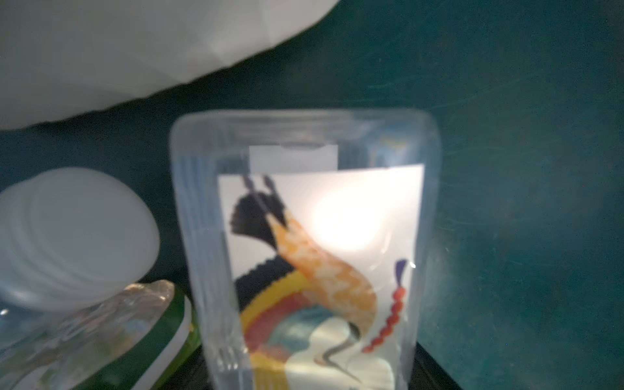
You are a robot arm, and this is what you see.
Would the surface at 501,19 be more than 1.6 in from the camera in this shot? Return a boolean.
true
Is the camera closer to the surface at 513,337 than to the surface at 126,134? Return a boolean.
false
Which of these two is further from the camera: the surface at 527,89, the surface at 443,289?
the surface at 443,289
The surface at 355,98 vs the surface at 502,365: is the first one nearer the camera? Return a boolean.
true
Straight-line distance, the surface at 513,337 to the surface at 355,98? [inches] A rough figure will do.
roughly 6 in
